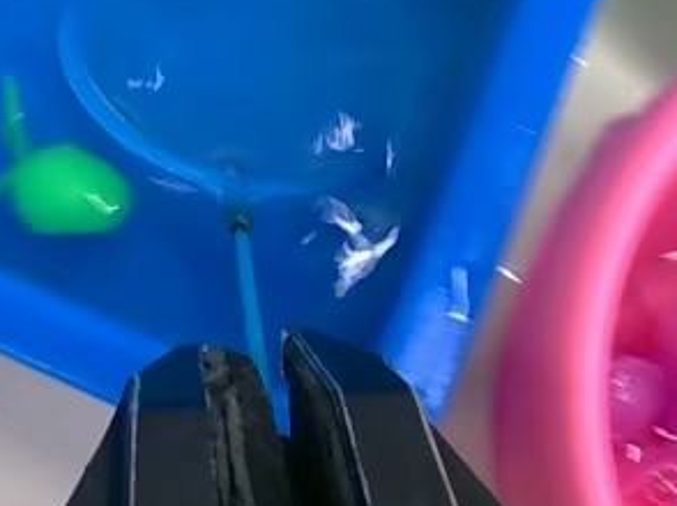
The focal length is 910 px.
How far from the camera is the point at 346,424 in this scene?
7.0 centimetres

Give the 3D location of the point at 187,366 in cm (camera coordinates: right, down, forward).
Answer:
(-1.3, 1.0, 7.9)

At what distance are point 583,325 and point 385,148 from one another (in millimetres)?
87

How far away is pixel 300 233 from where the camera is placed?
177 mm

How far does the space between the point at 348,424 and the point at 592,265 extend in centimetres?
4.8

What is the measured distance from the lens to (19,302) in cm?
12.2

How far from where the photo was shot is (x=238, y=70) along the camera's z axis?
0.19 m

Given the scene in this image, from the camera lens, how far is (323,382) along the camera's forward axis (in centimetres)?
7.5

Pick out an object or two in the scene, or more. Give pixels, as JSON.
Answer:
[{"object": "net", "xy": [215, 70]}]

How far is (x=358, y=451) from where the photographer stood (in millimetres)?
67

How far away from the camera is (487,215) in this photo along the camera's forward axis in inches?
5.18

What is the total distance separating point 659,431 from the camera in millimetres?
172

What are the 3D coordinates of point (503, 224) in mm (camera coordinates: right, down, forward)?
(22, -4, 132)
